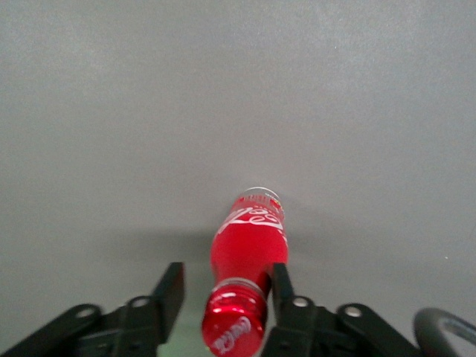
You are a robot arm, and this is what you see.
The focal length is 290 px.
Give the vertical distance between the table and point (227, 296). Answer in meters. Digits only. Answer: 0.19
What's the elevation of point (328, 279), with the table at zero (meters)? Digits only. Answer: 0.00
